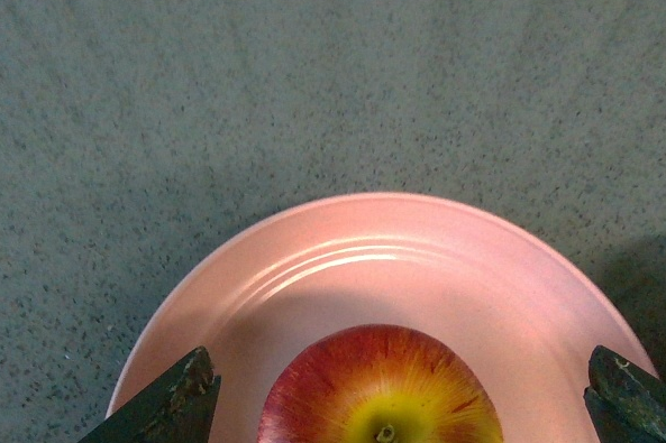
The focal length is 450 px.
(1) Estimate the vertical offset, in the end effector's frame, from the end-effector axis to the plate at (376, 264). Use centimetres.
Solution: down 4 cm
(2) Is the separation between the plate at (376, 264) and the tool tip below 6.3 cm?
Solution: no
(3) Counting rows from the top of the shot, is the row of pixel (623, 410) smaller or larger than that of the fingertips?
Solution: larger
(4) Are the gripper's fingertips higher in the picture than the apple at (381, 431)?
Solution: yes
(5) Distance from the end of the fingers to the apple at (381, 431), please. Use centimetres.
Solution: roughly 3 cm
